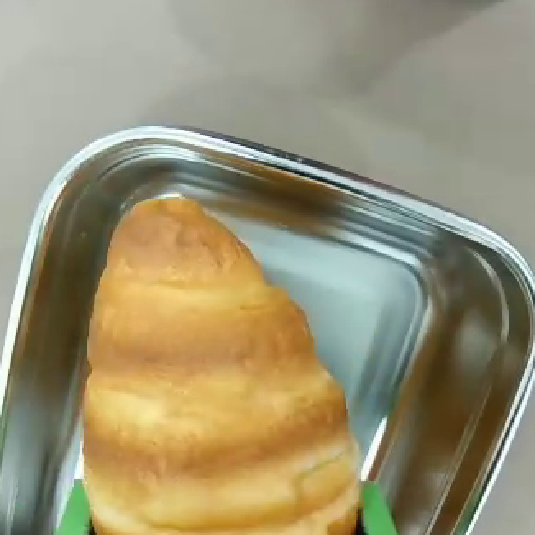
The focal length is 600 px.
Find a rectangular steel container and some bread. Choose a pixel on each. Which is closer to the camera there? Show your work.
Rectangular steel container: pixel (425, 312), depth ≈ 18.5 cm
Bread: pixel (222, 463), depth ≈ 10.9 cm
Depths: 10.9 < 18.5
Answer: bread
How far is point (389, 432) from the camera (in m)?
0.193
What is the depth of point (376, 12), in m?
0.168
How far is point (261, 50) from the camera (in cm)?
17.1
